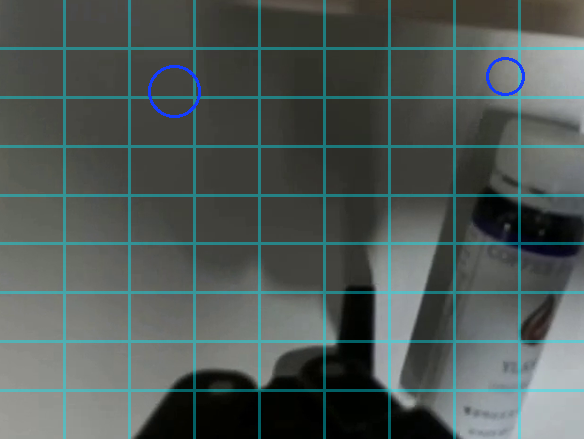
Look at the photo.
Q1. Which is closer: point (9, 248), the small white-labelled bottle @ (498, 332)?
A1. the small white-labelled bottle @ (498, 332)

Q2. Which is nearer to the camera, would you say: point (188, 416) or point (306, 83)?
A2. point (188, 416)

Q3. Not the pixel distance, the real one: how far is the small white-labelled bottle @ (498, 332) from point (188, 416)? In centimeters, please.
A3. 6.8 centimeters

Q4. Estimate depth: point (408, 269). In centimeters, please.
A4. 16.0 centimeters

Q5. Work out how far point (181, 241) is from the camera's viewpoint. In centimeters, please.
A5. 16.2 centimeters

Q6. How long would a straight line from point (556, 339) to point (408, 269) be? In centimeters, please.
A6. 4.2 centimeters

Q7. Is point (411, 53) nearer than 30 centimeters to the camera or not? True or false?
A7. true

